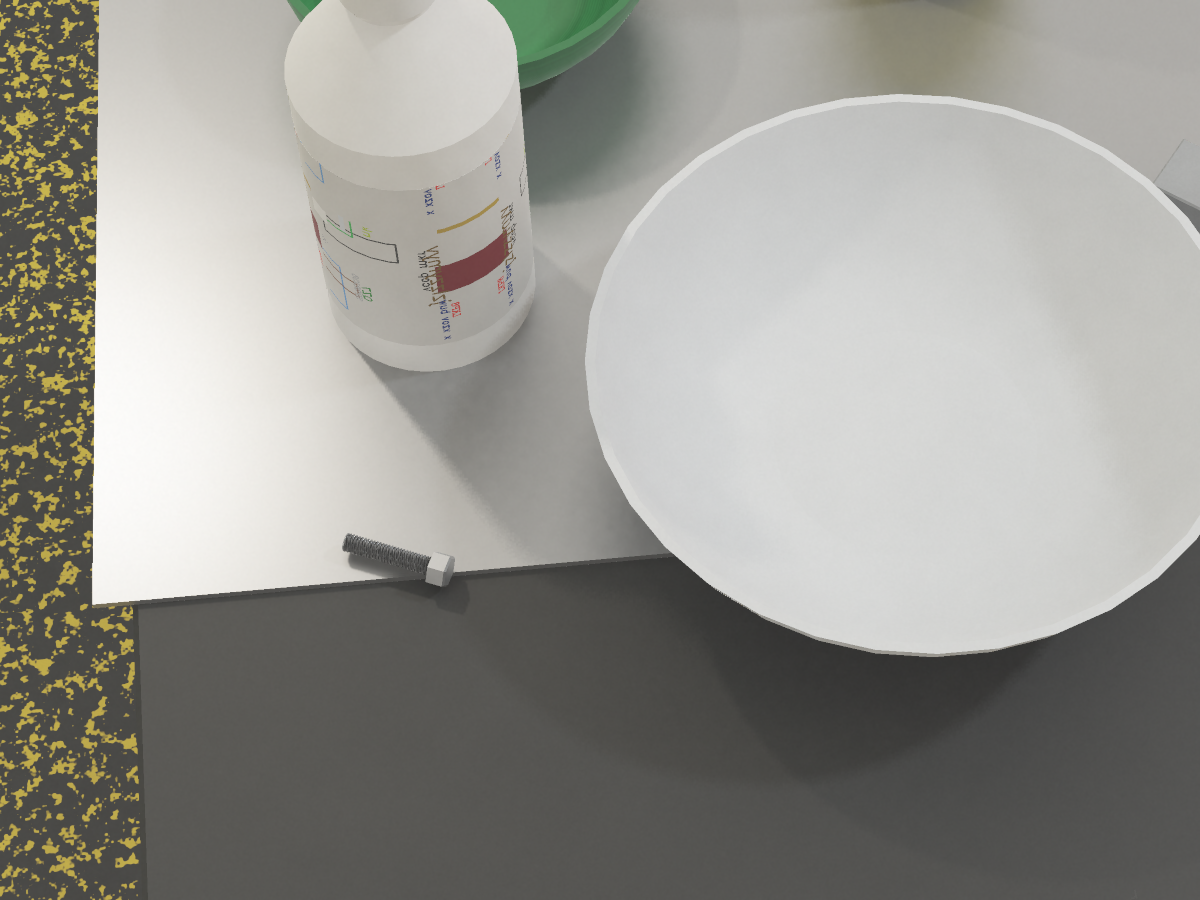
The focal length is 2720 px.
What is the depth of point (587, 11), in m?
0.922
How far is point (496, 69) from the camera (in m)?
0.770
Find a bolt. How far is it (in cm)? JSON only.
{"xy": [403, 558], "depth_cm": 81.6}
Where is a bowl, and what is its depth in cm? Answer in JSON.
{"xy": [907, 374], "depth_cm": 84.9}
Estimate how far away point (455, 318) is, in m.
0.836
